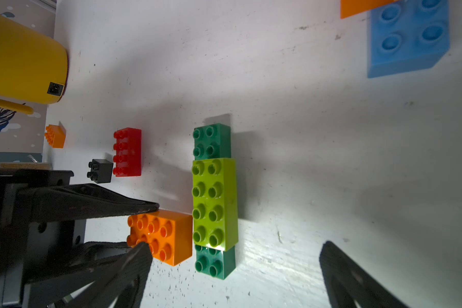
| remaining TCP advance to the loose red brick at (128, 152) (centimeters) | 14.8 |
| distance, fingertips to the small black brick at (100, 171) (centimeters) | 28.5 |
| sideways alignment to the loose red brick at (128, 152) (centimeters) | 14.8 left |
